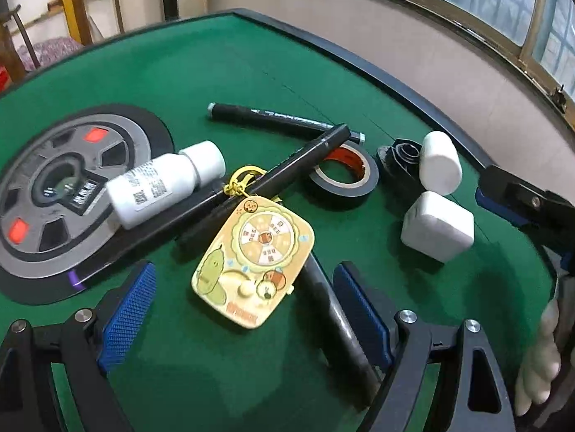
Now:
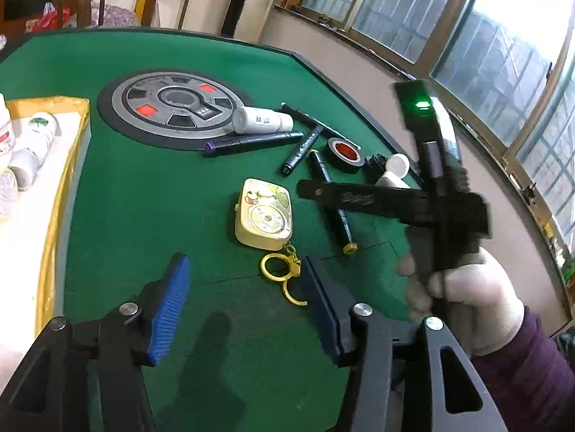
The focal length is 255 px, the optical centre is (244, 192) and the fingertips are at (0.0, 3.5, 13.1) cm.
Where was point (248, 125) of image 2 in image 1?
[126, 219]
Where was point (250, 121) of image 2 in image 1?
[126, 211]
